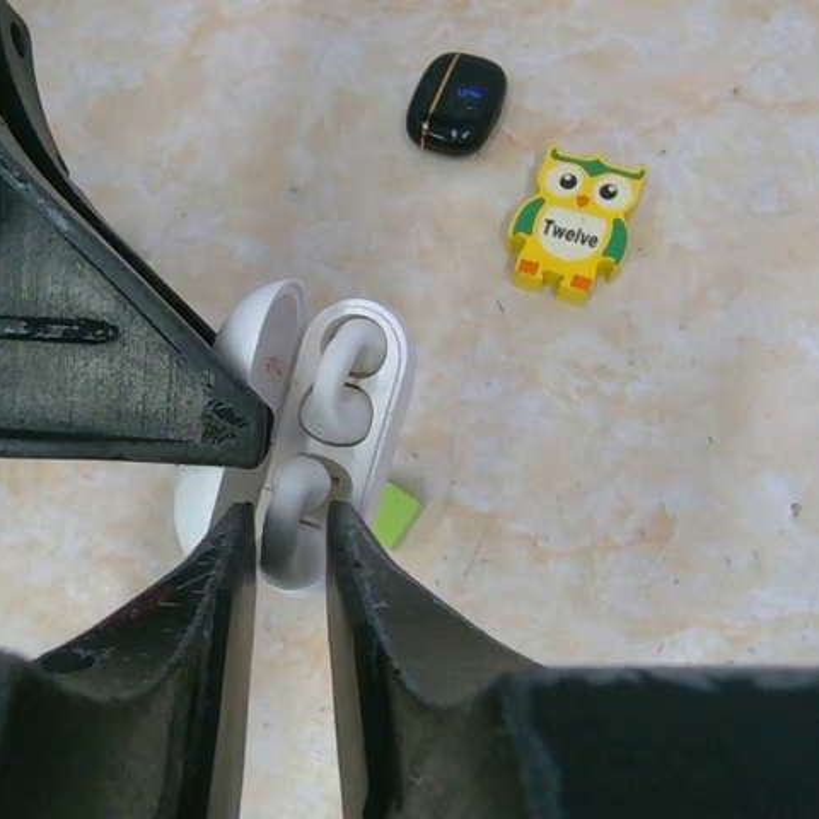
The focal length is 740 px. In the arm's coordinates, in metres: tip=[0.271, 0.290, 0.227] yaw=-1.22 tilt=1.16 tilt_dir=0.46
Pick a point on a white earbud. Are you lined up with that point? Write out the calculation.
White earbud: pixel (338, 417)
Where the gripper would land if lowered vertically: (297, 519)
Error right in the image ≈ 0.009 m
Error up in the image ≈ 0.020 m
Image right, in the arm's axes = (cos(yaw), sin(yaw)) = (cos(-1.22), sin(-1.22)) = (0.344, -0.939)
Image up, in the arm's axes = (-sin(yaw), cos(yaw)) = (0.939, 0.344)
Move = error right * image right + error up * image up = 0.009 * (0.344, -0.939) + 0.020 * (0.939, 0.344) = (0.022, -0.002) m
Goal = tip + move = (0.271, 0.290) + (0.022, -0.002) = (0.293, 0.288) m
Distance to move = sqrt(0.022^2 + (-0.002)^2) = 0.022 m
Lined up (within 0.02 m)? 0.022 >= 0.02, so no
